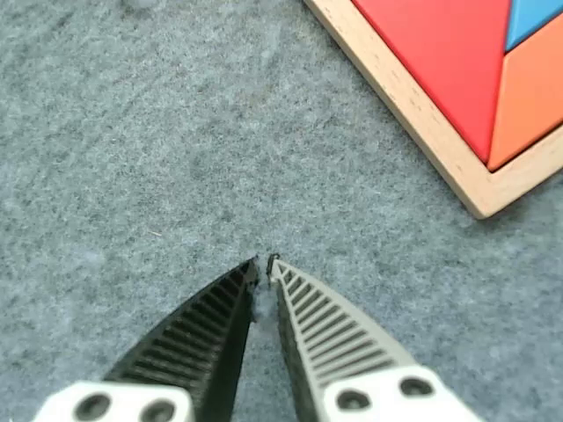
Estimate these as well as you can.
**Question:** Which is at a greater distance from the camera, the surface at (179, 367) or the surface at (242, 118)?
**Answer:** Between the surface at (179, 367) and the surface at (242, 118), the object deeper in the scene is the surface at (242, 118).

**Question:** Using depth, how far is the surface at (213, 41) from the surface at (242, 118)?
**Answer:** A string stretched from the surface at (213, 41) to the surface at (242, 118) would measure 1.2 inches.

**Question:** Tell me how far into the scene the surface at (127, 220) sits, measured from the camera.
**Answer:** The surface at (127, 220) has a depth from the camera of 5.7 inches.

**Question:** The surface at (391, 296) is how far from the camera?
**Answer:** The camera sees the surface at (391, 296) at a depth of 5.0 inches.

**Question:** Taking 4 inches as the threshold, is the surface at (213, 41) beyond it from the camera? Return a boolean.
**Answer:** True

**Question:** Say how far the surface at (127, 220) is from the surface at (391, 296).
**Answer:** The direct distance between the surface at (127, 220) and the surface at (391, 296) works out to 3.8 inches.

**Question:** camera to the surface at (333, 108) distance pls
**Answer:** The camera is separated from the surface at (333, 108) by 5.3 inches.

